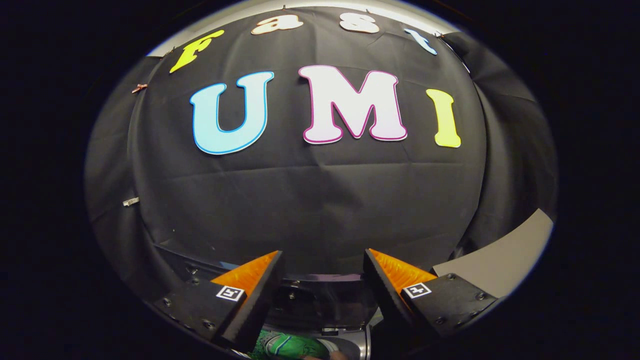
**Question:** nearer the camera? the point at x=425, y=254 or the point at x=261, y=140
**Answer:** The point at x=261, y=140.

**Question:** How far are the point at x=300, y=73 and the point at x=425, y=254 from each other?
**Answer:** 99.1 cm.

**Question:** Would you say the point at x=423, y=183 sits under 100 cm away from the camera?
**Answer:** Yep.

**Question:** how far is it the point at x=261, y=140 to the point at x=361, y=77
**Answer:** 41.2 cm.

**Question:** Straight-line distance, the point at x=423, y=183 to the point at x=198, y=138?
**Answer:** 83.1 cm.

